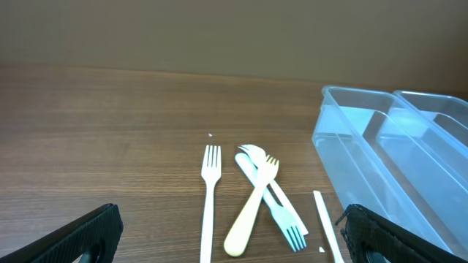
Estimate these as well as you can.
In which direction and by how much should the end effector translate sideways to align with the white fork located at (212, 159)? 1.3 inches to the left
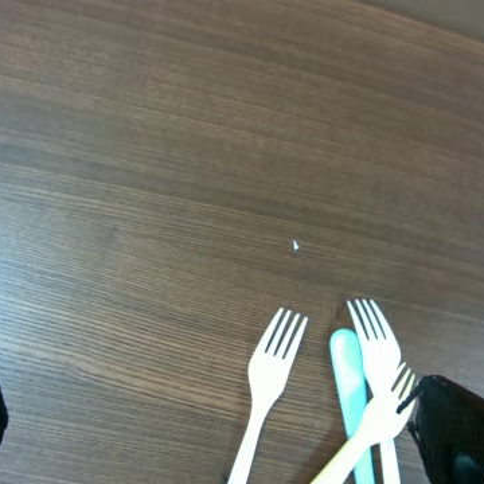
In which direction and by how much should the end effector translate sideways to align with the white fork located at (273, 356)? 1.6 inches to the right
